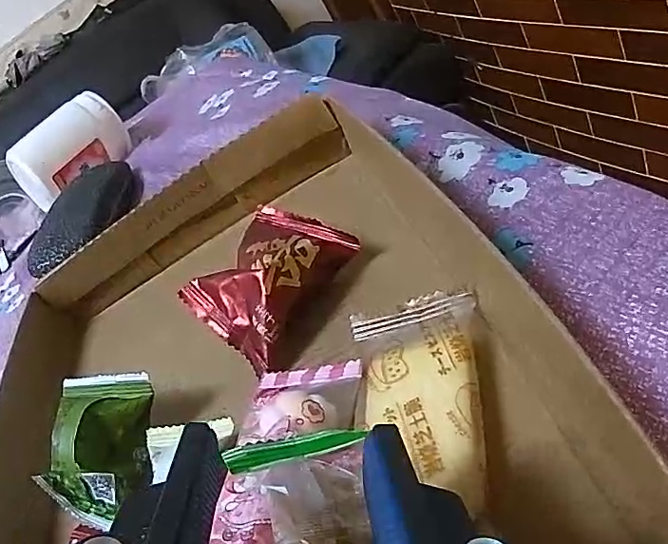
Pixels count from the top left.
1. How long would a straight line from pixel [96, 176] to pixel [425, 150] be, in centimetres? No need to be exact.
30cm
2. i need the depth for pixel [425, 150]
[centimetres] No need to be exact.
28cm
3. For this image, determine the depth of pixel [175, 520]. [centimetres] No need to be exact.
9cm
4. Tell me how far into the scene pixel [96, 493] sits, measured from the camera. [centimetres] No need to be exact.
19cm
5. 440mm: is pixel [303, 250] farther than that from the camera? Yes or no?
no
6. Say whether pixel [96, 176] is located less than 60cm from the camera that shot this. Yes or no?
yes
